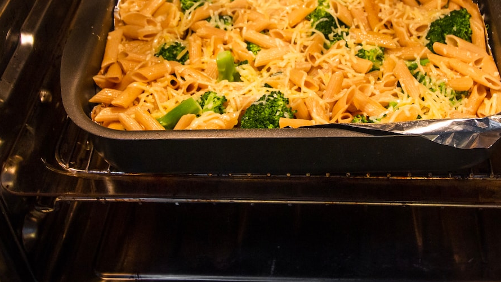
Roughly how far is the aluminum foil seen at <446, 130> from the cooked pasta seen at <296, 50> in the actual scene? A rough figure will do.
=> 15 cm.
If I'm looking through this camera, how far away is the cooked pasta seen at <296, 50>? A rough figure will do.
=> 65 cm.
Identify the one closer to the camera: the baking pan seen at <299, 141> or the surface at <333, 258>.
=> The baking pan seen at <299, 141>.
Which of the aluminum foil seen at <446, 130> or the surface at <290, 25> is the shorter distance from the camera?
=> The aluminum foil seen at <446, 130>.
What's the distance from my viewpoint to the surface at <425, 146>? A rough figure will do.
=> 55 cm.
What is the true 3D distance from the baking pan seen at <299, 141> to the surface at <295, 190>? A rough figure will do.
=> 4 cm.
